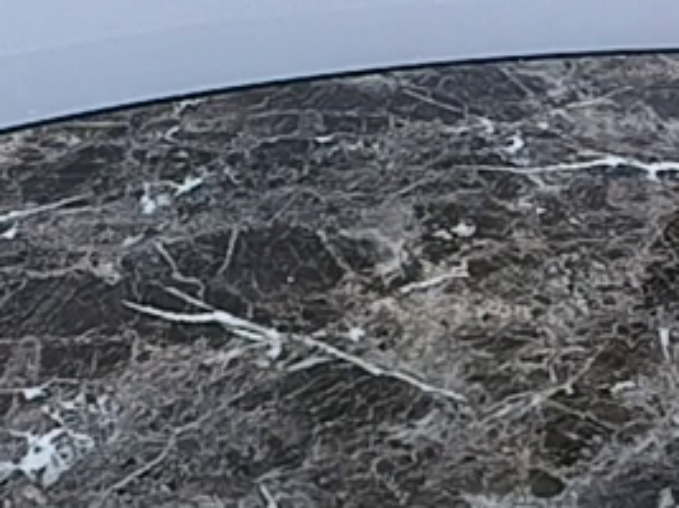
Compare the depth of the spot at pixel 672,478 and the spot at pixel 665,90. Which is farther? The spot at pixel 665,90
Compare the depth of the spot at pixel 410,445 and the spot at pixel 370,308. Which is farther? The spot at pixel 370,308
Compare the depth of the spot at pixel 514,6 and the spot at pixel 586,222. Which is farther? The spot at pixel 514,6
